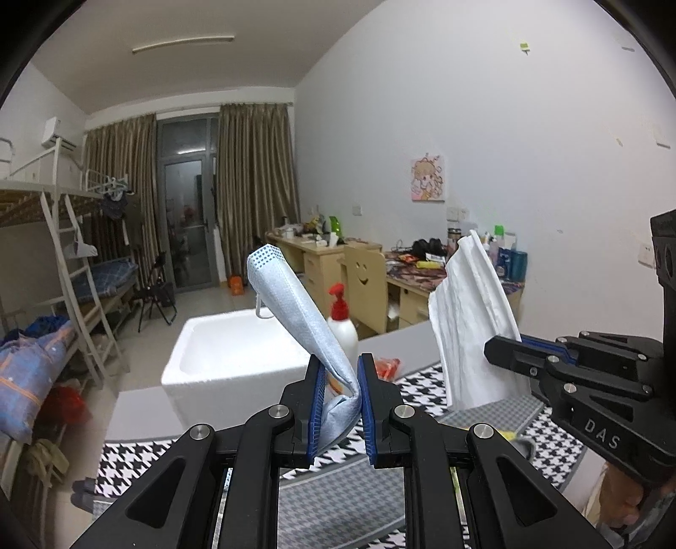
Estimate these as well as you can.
Question: Estimate how far pixel (140, 354) lies from pixel (252, 410) in the physical scene. Roughly is fine.
Answer: 226 centimetres

Question: Estimate how far pixel (355, 240) lies from pixel (227, 226) in the physical scene. Roughly is fine.
Answer: 200 centimetres

Question: Estimate how far pixel (242, 213) lies from pixel (276, 230) in the physical scene. Roughly is fine.
Answer: 63 centimetres

Question: Please report the distance between the lens and pixel (140, 354). Roughly is fine.
Answer: 174 centimetres

Question: whether pixel (227, 226) is farther from the viewer than pixel (355, 240)
Write 1 for yes and 0 for no.
Answer: 1

Question: I'd like the distance from the camera to pixel (276, 230). Roughly is fine.
Answer: 319 centimetres

Question: is pixel (242, 213) nearer to camera compared to pixel (252, 410)
Write 1 for yes and 0 for no.
Answer: 0

